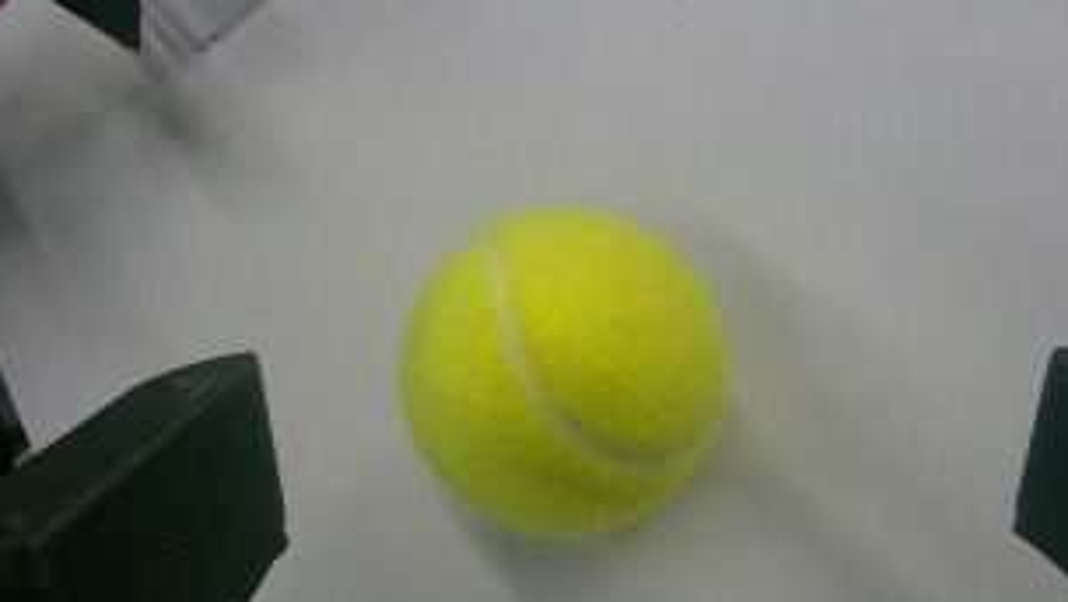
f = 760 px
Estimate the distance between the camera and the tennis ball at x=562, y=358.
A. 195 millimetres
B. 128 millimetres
B

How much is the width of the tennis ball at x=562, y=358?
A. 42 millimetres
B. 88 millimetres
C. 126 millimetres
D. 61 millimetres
D

